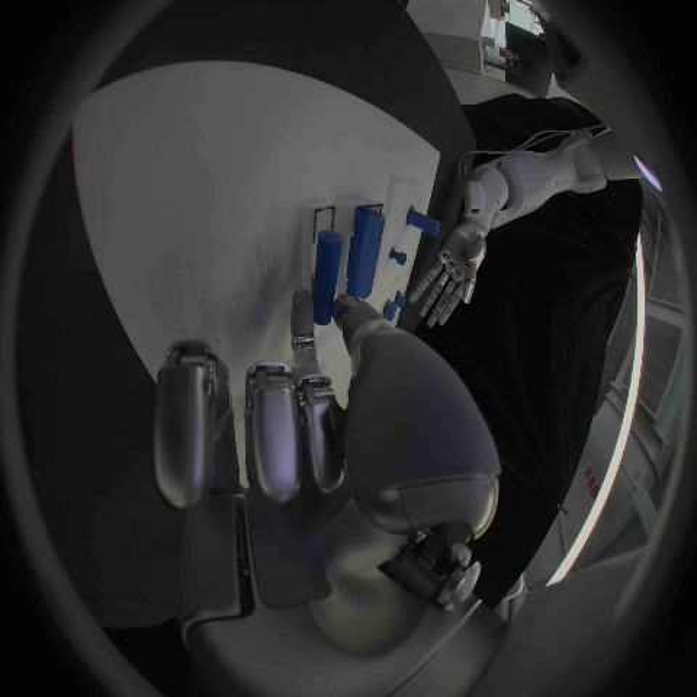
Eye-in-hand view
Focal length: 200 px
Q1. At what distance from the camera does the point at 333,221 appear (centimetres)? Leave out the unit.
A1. 12.5

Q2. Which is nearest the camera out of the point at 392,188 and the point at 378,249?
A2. point at 378,249

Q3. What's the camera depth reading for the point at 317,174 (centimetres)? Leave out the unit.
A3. 10.9

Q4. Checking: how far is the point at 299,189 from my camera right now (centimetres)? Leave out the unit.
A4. 10.5

